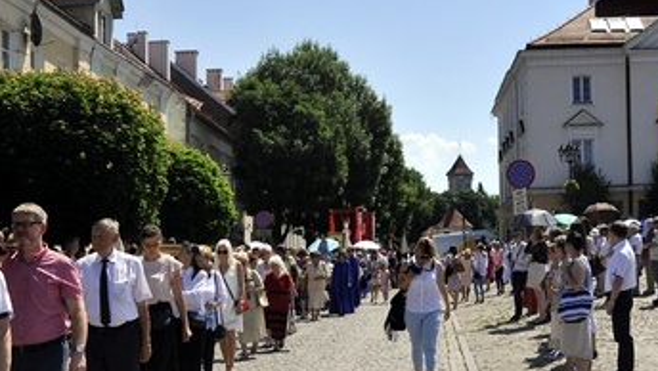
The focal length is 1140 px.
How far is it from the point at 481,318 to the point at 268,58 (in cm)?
3744

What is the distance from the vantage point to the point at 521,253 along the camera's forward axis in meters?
25.9

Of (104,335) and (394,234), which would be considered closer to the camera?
(104,335)

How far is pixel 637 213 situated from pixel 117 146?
4469 cm

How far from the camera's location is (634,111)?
62.0 m

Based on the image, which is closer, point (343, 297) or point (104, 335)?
point (104, 335)

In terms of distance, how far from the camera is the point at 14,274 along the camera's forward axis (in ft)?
24.4

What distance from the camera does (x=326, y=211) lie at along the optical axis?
58.5 m

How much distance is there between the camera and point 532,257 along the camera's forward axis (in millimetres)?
21671

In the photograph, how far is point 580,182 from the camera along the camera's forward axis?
59.3 meters

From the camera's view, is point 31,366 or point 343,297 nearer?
point 31,366

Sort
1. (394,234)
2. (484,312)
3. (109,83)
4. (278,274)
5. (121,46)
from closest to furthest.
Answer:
(278,274)
(109,83)
(484,312)
(121,46)
(394,234)

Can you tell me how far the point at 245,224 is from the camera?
6467 cm

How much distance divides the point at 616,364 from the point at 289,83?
46.3 metres

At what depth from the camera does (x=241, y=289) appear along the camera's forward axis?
16.3 metres

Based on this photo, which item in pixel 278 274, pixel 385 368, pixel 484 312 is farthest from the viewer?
pixel 484 312

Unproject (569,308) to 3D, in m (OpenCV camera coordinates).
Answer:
(2.57, 1.33, 12.34)

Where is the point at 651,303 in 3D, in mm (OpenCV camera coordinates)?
(6456, 2372, 23226)

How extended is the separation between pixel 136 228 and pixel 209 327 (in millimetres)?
11668

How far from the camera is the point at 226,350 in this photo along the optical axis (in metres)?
14.9

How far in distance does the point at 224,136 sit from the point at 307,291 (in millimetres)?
31190

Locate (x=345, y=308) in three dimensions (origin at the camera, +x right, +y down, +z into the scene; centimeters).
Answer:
(45, 349, 3208)

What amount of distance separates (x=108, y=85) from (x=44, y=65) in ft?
34.5
